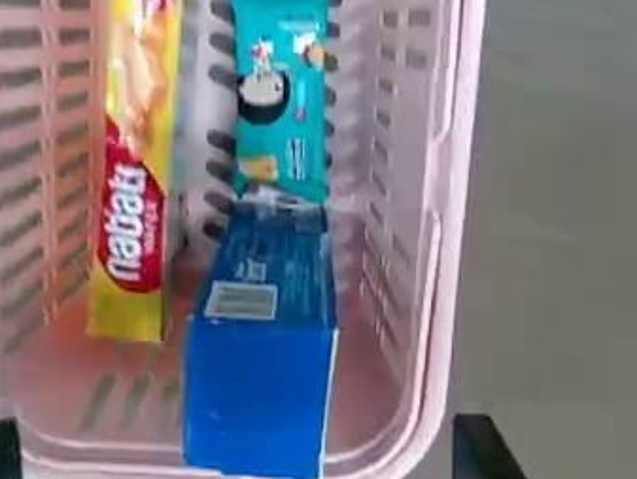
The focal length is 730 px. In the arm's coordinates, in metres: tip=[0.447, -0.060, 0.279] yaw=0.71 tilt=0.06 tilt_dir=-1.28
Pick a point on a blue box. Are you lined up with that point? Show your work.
Blue box: at (263, 328)
Spot straight below the gripper: (280, 188)
Error right in the picture ≈ -0.002 m
Error up in the picture ≈ -0.021 m
Picture right, in the arm's axes = (cos(yaw), sin(yaw)) = (cos(0.71), sin(0.71)) = (0.758, 0.652)
Picture up, in the arm's axes = (-sin(yaw), cos(yaw)) = (-0.652, 0.758)
Move = error right × picture right + error up × picture up = -0.002 × (0.758, 0.652) + (-0.021) × (-0.652, 0.758) = (0.012, -0.017) m
New position = tip + move = (0.447, -0.060) + (0.012, -0.017) = (0.459, -0.077) m
Length of the move = √(0.012² + (-0.017)²) = 0.021 m
Lined up (within 0.02 m)? 0.021 ≥ 0.02, so no
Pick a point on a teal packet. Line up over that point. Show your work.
Teal packet: at (278, 12)
Spot straight below the gripper: (280, 188)
Error right in the picture ≈ 0.001 m
Error up in the picture ≈ 0.093 m
Picture right, in the arm's axes = (cos(yaw), sin(yaw)) = (cos(0.71), sin(0.71)) = (0.758, 0.652)
Picture up, in the arm's axes = (-sin(yaw), cos(yaw)) = (-0.652, 0.758)
Move = error right × picture right + error up × picture up = 0.001 × (0.758, 0.652) + 0.093 × (-0.652, 0.758) = (-0.060, 0.071) m
New position = tip + move = (0.447, -0.060) + (-0.060, 0.071) = (0.387, 0.011) m
Length of the move = √((-0.060)² + 0.071²) = 0.093 m
Lined up before the move (within 0.02 m)? 0.093 ≥ 0.02, so no
